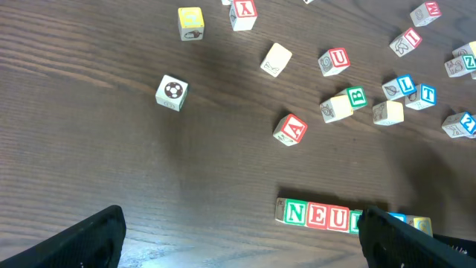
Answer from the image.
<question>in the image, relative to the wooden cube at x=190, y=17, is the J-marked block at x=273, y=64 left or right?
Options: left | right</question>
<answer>right</answer>
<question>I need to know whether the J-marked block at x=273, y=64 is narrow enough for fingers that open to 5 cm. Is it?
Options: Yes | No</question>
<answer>Yes</answer>
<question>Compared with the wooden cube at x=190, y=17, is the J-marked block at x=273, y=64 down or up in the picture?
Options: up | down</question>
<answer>down</answer>
